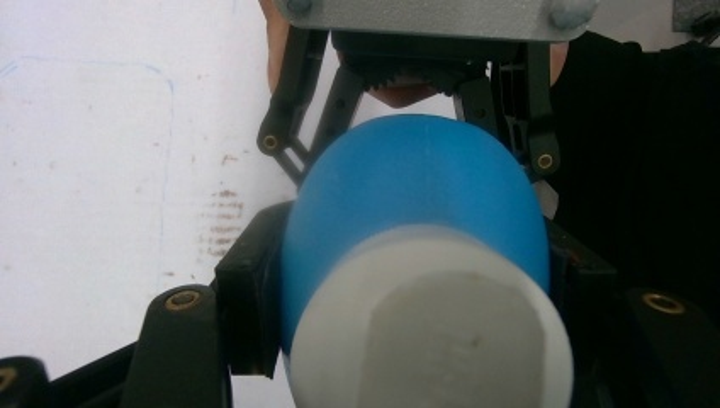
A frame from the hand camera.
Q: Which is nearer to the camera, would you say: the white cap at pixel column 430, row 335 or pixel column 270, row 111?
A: the white cap at pixel column 430, row 335
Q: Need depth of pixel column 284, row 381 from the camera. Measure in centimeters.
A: approx. 35 cm
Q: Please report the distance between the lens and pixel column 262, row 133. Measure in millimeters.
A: approx. 129 mm
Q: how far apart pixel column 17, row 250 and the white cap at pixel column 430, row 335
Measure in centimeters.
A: approx. 46 cm
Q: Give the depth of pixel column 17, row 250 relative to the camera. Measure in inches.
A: approx. 14 in
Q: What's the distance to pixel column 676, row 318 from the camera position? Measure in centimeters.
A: approx. 6 cm
